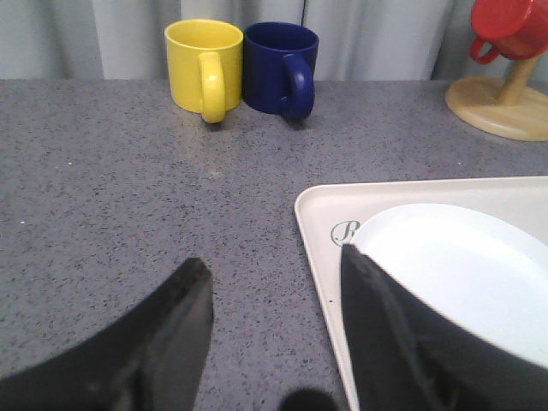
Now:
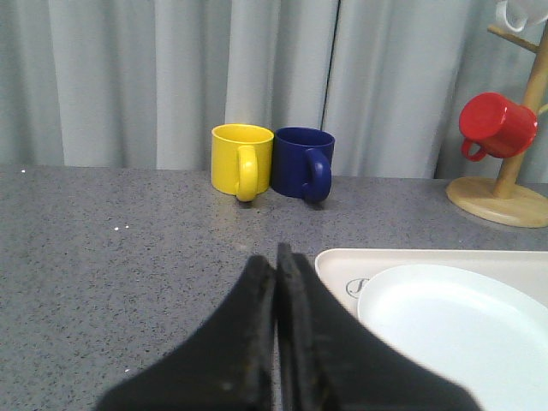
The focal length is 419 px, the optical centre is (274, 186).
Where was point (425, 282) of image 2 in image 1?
[421, 223]
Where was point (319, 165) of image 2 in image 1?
[300, 76]
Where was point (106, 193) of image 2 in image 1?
[43, 116]
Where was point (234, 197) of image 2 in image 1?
[199, 116]
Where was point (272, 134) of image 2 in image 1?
[241, 35]
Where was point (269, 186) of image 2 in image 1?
[241, 99]
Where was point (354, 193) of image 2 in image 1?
[340, 104]
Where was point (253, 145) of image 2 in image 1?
[218, 52]
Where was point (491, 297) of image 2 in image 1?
[493, 239]
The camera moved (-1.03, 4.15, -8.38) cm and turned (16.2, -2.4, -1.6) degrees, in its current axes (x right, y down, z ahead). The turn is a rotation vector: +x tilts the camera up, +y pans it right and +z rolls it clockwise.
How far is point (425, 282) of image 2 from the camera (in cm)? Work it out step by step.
Same point in image 1: (421, 223)
Lens distortion: small
Without the rotation = (421, 223) rotated by (-16.2, 2.4, 1.6) degrees = (449, 356)
Shift in y = 356 - 282 = 74 px
Pixels from centre = 356 - 186 = 170 px
Depth = (focal length · move down - pixels from centre · move ahead) / shift = (419 · 4.15 - 170 · (-8.38)) / 74 = (1738.85 - (-1424.6)) / 74 = 3163.45 / 74 = 42.7 cm
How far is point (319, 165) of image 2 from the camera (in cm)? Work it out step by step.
Same point in image 1: (300, 76)
Lens distortion: small
Without the rotation = (300, 76) rotated by (-16.2, 2.4, 1.6) degrees = (318, 198)
Shift in y = 198 - 165 = 33 px
Pixels from centre = 198 - 186 = 12 px
Depth = (focal length · move down - pixels from centre · move ahead) / shift = (419 · 4.15 - 12 · (-8.38)) / 33 = (1738.85 - (-100.56)) / 33 = 1839.41 / 33 = 55.7 cm
